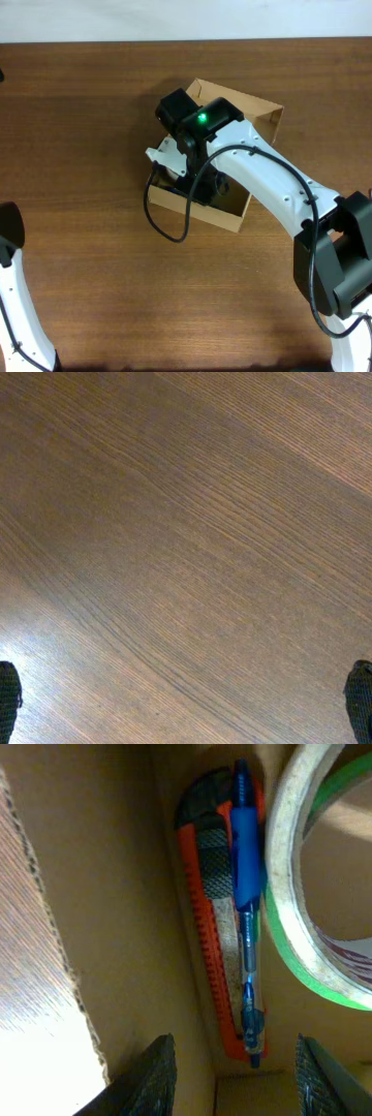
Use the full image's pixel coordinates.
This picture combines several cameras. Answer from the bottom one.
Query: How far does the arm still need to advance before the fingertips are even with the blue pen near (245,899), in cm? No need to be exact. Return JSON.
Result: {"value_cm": 6}
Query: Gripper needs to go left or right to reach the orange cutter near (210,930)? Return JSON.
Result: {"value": "left"}
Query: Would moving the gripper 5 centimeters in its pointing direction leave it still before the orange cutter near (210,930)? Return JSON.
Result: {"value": true}
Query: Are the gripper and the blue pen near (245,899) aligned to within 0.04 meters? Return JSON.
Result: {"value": true}
